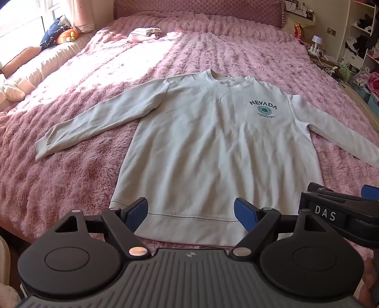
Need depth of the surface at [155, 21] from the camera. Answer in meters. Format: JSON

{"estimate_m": 1.405}

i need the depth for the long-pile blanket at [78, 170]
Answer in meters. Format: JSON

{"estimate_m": 0.367}

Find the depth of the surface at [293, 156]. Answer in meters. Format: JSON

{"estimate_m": 0.398}

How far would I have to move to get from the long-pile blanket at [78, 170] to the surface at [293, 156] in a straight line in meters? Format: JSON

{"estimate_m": 0.537}

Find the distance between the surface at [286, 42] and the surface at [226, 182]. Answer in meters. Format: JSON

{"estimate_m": 1.664}

